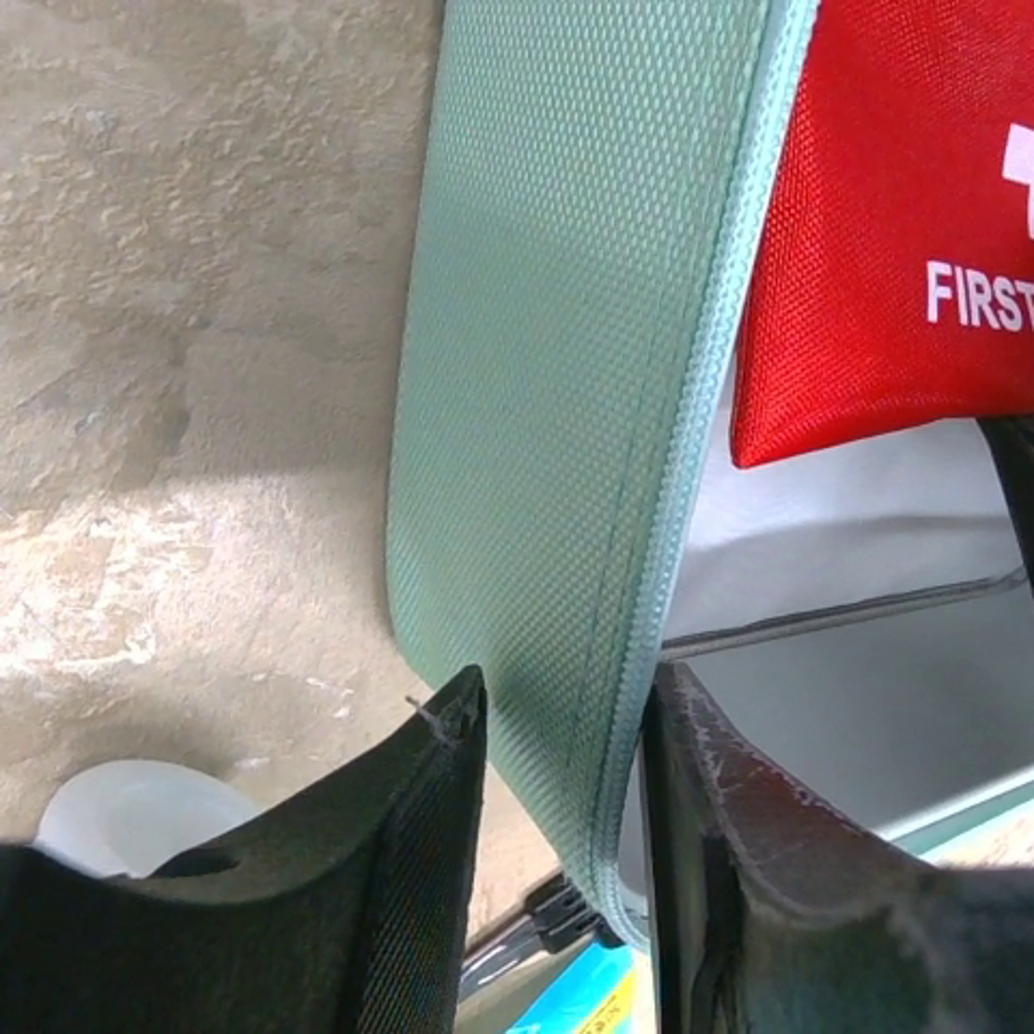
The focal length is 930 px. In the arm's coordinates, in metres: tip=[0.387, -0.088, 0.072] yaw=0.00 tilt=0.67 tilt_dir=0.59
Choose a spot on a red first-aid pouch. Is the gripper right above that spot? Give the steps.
Red first-aid pouch: pixel (991, 113)
Going straight down, the gripper lands at: (431, 533)
Offset right in the picture ≈ 0.121 m
Offset up in the picture ≈ 0.079 m
Picture right, in the arm's axes = (cos(yaw), sin(yaw)) = (cos(0.00), sin(0.00)) = (1.000, 0.000)
Picture up, in the arm's axes = (-sin(yaw), cos(yaw)) = (0.000, 1.000)
Move = offset right * picture right + offset up * picture up = 0.121 * (1.000, 0.000) + 0.079 * (0.000, 1.000) = (0.121, 0.079) m
New position = tip + move = (0.387, -0.088) + (0.121, 0.079) = (0.508, -0.009) m
Distance to move = sqrt(0.121^2 + 0.079^2) = 0.145 m
Lined up (within 0.02 m)? 0.145 >= 0.02, so no
